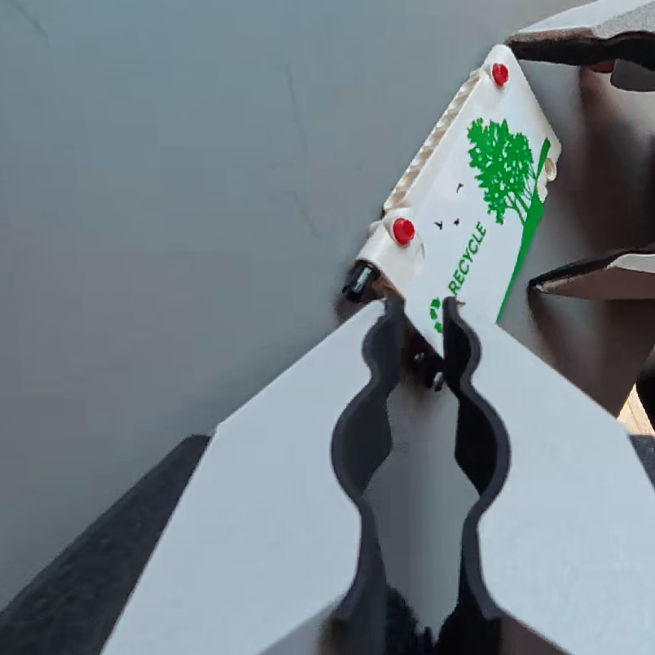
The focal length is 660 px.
**Which of these is closer to the viewer: the spot at [365, 17] or the spot at [380, 618]?**
the spot at [380, 618]

**How far from the camera would you say the spot at [169, 51] is?**
0.130 m

**I want to know how far the spot at [332, 217] is from the spot at [40, 278].**
0.063 m

**Using depth, how far is the spot at [169, 51] from the spot at [365, 17]?**
0.055 m

**quick q: the spot at [386, 483] under 0.08 m from the cam? True or false?**
false

**Say how much deeper the spot at [572, 256] sits than the spot at [40, 278].**
0.103 m

